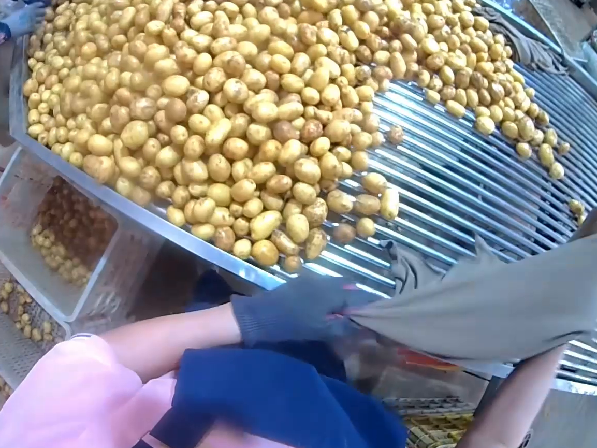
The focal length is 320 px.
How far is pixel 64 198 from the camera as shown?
970 mm

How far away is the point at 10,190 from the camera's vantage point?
29.21 inches

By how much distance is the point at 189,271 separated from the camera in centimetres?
121.5

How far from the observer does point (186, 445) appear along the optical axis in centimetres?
17.5

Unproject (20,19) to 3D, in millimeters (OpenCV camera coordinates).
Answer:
(-765, -551, 485)

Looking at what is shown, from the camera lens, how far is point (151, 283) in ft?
3.84

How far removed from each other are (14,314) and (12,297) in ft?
0.23

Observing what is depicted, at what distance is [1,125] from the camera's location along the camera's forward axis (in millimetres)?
576

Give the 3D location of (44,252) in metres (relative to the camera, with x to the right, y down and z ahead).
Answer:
(-0.907, 0.135, 0.886)

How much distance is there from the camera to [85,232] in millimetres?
966

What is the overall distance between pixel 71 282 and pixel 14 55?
2.555 feet

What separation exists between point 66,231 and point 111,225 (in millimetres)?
218

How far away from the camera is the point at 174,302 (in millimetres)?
1334

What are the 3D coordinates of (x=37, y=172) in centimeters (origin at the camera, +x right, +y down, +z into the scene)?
(-93.5, -15.8, 85.4)

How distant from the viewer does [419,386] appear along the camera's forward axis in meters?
1.38
